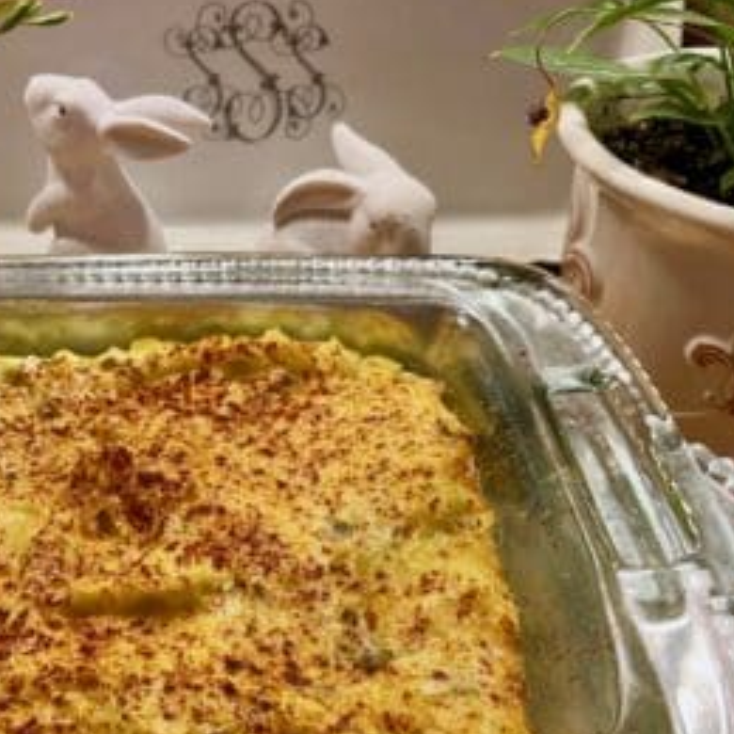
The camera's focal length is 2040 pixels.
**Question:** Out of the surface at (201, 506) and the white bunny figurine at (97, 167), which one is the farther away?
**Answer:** The white bunny figurine at (97, 167)

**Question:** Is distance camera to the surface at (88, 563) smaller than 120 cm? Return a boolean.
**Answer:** True

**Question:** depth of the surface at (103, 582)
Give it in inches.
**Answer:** 20.3 in

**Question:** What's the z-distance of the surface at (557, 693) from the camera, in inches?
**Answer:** 19.6 in

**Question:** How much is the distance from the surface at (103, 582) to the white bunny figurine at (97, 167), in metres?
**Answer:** 0.173 m

